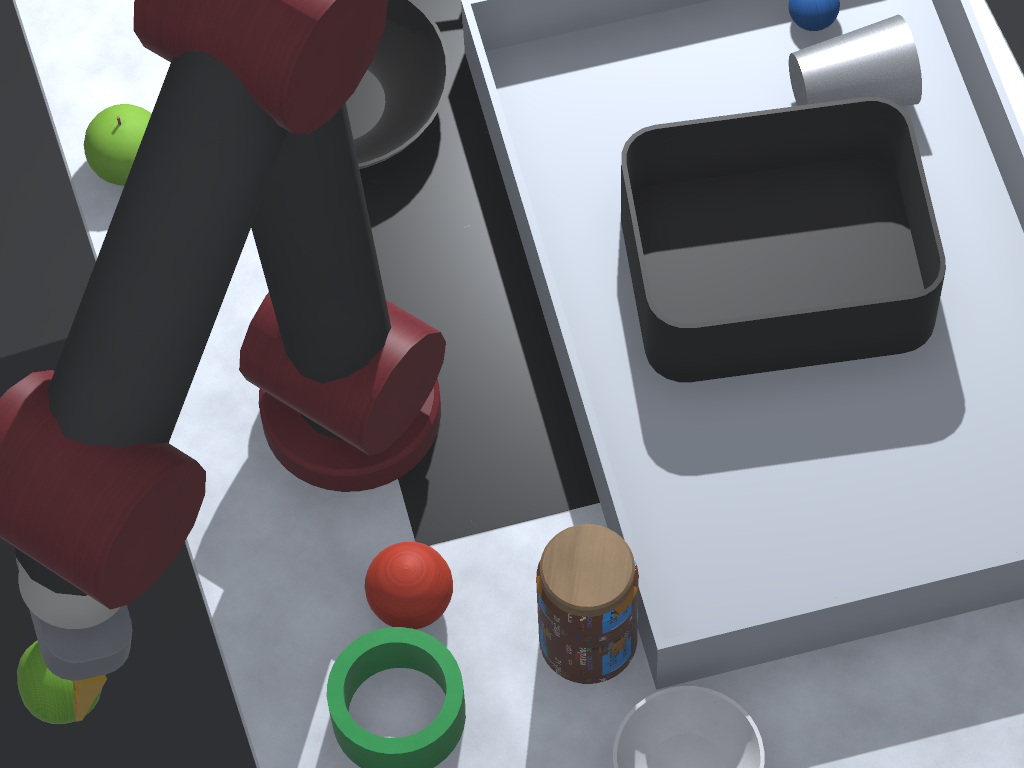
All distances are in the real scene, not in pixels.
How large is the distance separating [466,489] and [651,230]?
274mm

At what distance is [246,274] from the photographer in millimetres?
2445

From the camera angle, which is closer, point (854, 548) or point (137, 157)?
point (137, 157)

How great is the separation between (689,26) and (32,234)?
125.4 centimetres

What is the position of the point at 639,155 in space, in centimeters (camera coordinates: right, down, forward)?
(10.2, -18.3, 241.6)

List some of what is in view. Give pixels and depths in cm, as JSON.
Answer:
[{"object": "bin", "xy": [780, 239], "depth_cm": 243.9}, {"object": "jar", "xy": [587, 604], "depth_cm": 214.9}]

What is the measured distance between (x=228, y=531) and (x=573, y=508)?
0.878ft

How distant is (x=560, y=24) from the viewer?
8.304 ft

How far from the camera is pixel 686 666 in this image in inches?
88.06

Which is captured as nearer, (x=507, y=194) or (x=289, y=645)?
(x=289, y=645)

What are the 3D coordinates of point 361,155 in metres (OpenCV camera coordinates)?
(-0.124, -0.188, 2.482)

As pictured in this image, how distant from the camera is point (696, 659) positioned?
2.230 meters

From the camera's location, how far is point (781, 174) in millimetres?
2468

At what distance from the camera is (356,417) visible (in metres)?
2.242

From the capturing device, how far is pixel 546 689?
2265 mm

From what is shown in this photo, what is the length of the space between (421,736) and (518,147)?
54.4cm

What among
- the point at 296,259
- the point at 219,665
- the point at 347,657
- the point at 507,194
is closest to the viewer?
the point at 296,259

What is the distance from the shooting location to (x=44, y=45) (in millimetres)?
2558
